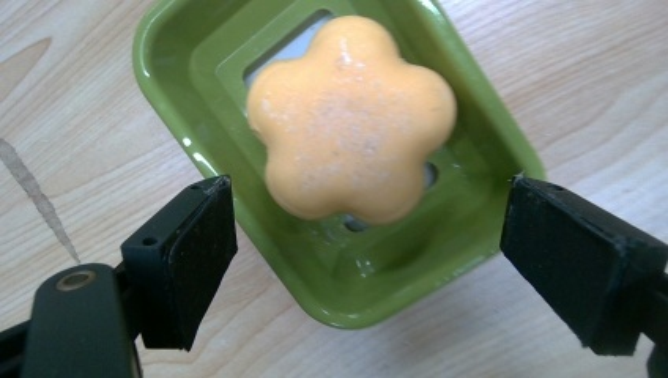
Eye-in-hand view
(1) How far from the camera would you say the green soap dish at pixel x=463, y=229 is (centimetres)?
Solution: 11.9
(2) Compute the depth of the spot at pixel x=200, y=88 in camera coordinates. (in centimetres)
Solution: 13.8
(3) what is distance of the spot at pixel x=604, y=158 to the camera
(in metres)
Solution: 0.132
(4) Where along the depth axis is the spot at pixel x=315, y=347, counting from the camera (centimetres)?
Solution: 16.1
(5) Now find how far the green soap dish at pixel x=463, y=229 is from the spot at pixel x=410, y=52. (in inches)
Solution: 2.7
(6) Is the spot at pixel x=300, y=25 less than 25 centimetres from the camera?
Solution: yes
